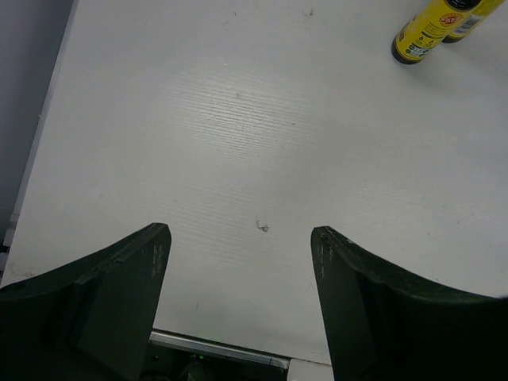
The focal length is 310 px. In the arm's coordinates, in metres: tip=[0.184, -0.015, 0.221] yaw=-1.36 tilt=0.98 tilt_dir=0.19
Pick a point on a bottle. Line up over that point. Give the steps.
Bottle: at (429, 27)
Going straight down, the gripper lands at: (240, 227)
Error right in the image ≈ 0.192 m
Error up in the image ≈ 0.206 m
Image right, in the arm's axes = (cos(yaw), sin(yaw)) = (cos(-1.36), sin(-1.36)) = (0.209, -0.978)
Image up, in the arm's axes = (-sin(yaw), cos(yaw)) = (0.978, 0.209)
Move = error right × image right + error up × image up = 0.192 × (0.209, -0.978) + 0.206 × (0.978, 0.209) = (0.242, -0.145) m
New position = tip + move = (0.184, -0.015) + (0.242, -0.145) = (0.426, -0.160) m
Length of the move = √(0.242² + (-0.145)²) = 0.282 m
Lined up before moving (within 0.02 m)? 0.282 ≥ 0.02, so no
